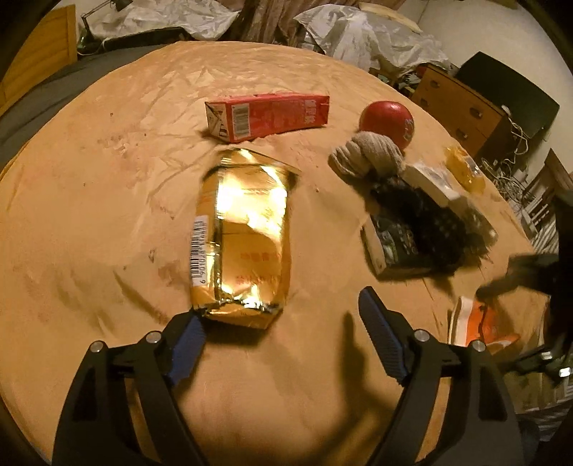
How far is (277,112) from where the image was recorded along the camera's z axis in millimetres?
186

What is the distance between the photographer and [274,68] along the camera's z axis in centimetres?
44.6

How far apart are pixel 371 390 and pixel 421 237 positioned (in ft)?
0.408

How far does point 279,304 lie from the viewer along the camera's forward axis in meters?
0.096

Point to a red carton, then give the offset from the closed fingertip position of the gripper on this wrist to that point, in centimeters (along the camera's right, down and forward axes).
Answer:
(269, 115), offset (-1.8, -14.8, 5.1)

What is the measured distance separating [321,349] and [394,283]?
7.5 centimetres

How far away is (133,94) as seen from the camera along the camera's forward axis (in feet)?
0.776

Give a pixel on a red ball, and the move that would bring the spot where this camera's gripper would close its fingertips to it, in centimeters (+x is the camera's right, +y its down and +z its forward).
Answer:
(387,122), offset (11.9, -17.2, 8.9)

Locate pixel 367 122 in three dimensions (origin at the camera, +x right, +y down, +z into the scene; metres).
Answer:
(0.099, -0.142, 0.235)

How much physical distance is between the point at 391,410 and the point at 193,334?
12.2 cm

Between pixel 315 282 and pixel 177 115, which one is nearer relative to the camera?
pixel 315 282

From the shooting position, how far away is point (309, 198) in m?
0.165

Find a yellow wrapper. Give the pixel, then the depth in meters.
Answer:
[462,169], 0.282 meters

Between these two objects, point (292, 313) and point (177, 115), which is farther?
point (177, 115)

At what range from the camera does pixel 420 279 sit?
6.04 inches

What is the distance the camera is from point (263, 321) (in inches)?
3.65

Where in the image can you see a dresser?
(462,104)

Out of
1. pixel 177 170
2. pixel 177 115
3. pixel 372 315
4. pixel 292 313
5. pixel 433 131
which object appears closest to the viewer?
pixel 372 315

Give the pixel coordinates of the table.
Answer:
(90, 197)

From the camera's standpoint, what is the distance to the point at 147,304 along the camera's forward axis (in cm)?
9.4

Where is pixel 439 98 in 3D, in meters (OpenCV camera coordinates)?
(1.071, -0.981, 1.050)

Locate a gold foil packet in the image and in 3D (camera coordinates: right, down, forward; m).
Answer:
(244,233), at (-0.022, -0.002, 0.106)

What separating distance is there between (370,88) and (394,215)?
65.9 centimetres
